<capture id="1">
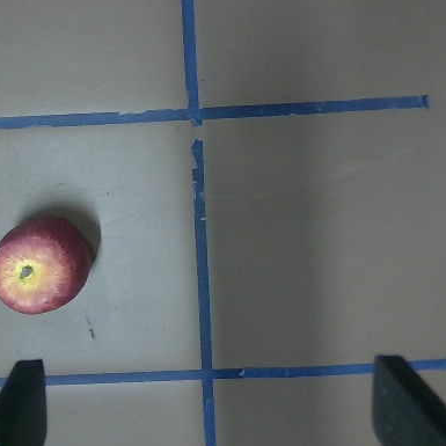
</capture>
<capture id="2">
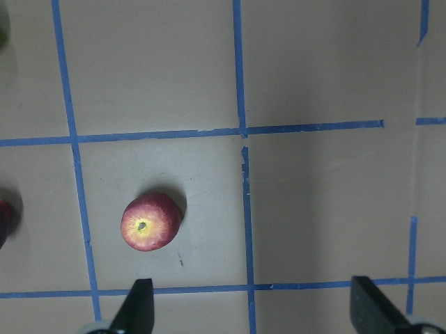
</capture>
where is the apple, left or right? left
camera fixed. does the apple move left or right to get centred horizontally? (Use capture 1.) right
